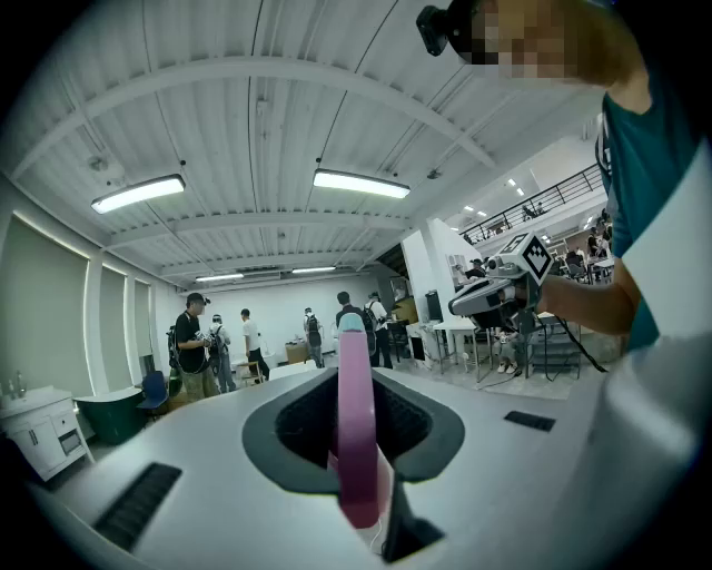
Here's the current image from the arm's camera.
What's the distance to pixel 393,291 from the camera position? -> 496 cm
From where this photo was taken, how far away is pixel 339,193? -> 242 cm
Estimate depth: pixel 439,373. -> 262 cm
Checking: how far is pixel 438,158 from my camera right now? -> 190 cm
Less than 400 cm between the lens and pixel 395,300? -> no
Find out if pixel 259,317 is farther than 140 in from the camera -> yes
